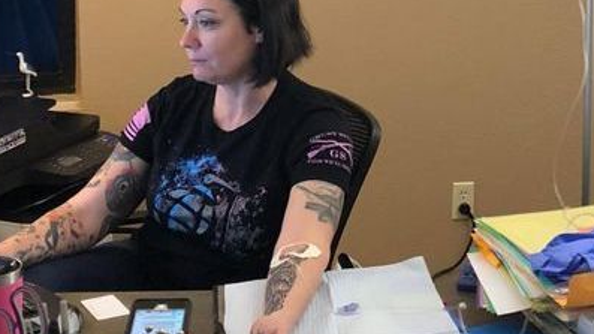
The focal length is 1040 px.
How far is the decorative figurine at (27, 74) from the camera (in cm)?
310.4
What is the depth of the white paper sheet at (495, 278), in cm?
152.5
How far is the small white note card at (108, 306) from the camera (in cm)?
154.5
